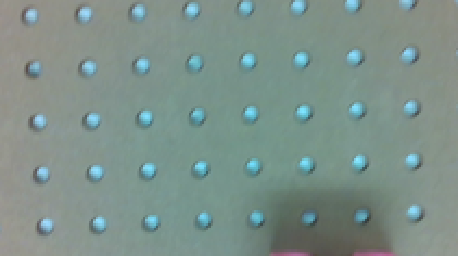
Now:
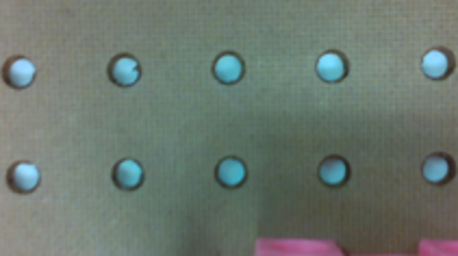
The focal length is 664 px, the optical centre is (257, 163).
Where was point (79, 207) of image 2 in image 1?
[179, 237]
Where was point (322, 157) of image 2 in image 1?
[302, 210]
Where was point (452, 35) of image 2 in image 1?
[367, 148]
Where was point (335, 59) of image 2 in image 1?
[308, 160]
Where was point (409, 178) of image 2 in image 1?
[347, 221]
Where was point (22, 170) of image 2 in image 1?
[149, 219]
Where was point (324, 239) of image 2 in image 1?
[305, 251]
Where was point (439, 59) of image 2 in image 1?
[360, 161]
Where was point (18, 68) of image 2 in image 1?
[148, 168]
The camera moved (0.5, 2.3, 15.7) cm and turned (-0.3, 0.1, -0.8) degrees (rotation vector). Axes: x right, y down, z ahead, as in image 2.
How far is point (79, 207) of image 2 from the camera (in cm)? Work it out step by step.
Same point in image 1: (179, 237)
Lens distortion: small
With the camera's turn undone = (179, 237) rotated by (0.3, -0.1, 0.8) degrees = (177, 232)
Shift in x = 177 - 79 = 98 px
Pixels from centre = 177 - 257 = -80 px
Depth = (focal length * move right - pixels from centre * move ahead) / shift = (664 * 0.5 - (-80) * 15.7) / 98 = (332 - (-1256)) / 98 = 1588 / 98 = 16.2 cm
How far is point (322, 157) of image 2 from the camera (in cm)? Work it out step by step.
Same point in image 1: (302, 210)
Lens distortion: small
With the camera's turn undone = (302, 210) rotated by (0.3, -0.1, 0.8) degrees = (300, 207)
Shift in y = 207 - 157 = 50 px
Pixels from centre = 207 - 163 = 44 px
Depth = (focal length * move down - pixels from centre * move ahead) / shift = (664 * 2.3 - 44 * 15.7) / 50 = (1527.2 - 690.8) / 50 = 836.4 / 50 = 16.7 cm
